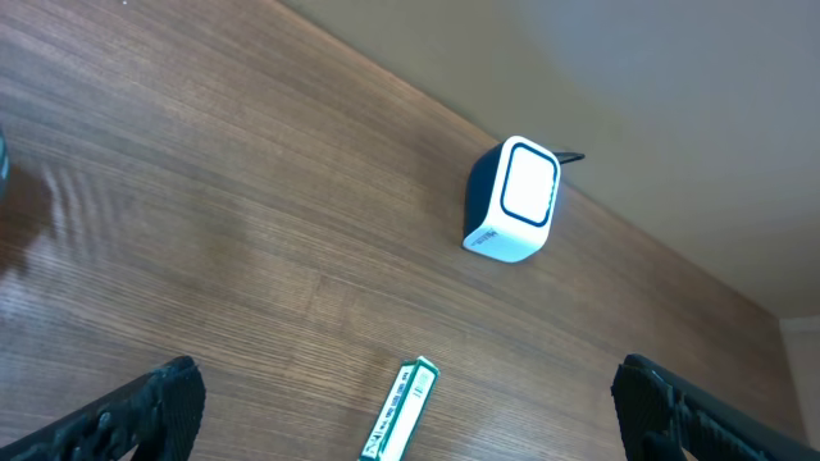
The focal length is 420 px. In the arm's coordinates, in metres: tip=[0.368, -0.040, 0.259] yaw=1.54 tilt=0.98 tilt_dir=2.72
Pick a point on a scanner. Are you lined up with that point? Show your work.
Scanner: at (514, 199)
Where the gripper would land if lowered vertically: (227, 402)
Gap right in the image ~ 0.245 m
Gap up in the image ~ 0.209 m
Image right, in the arm's axes = (cos(yaw), sin(yaw)) = (cos(1.54), sin(1.54)) = (0.031, 1.000)
Image up, in the arm's axes = (-sin(yaw), cos(yaw)) = (-1.000, 0.031)
Move = gap right * image right + gap up * image up = 0.245 * (0.031, 1.000) + 0.209 * (-1.000, 0.031) = (-0.201, 0.251) m
Target = tip + move = (0.368, -0.040) + (-0.201, 0.251) = (0.167, 0.211) m
Length of the move = sqrt((-0.201)**2 + 0.251**2) = 0.322 m
Lined up (within 0.02 m)? 0.322 >= 0.02, so no
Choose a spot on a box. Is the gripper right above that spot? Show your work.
Box: at (400, 412)
Where the gripper would land if lowered vertically: (227, 402)
Gap right in the image ~ 0.131 m
Gap up in the image ~ -0.005 m
Image right, in the arm's axes = (cos(yaw), sin(yaw)) = (cos(1.54), sin(1.54)) = (0.031, 1.000)
Image up, in the arm's axes = (-sin(yaw), cos(yaw)) = (-1.000, 0.031)
Move = gap right * image right + gap up * image up = 0.131 * (0.031, 1.000) + (-0.005) * (-1.000, 0.031) = (0.009, 0.131) m
Target = tip + move = (0.368, -0.040) + (0.009, 0.131) = (0.377, 0.091) m
Length of the move = sqrt(0.009**2 + 0.131**2) = 0.131 m
Lined up (within 0.02 m)? 0.131 >= 0.02, so no
